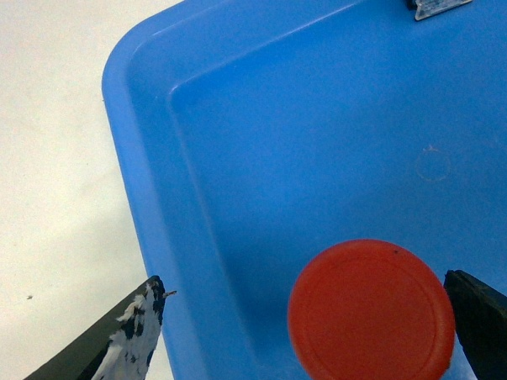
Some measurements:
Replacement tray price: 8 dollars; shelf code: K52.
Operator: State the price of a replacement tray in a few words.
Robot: 8 dollars
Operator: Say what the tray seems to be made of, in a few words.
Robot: Plastic
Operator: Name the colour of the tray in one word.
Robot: Blue
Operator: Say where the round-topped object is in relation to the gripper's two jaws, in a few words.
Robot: Between the jaws
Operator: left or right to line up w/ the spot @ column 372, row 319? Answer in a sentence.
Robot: For alignment with the spot @ column 372, row 319, the direction of travel is right.
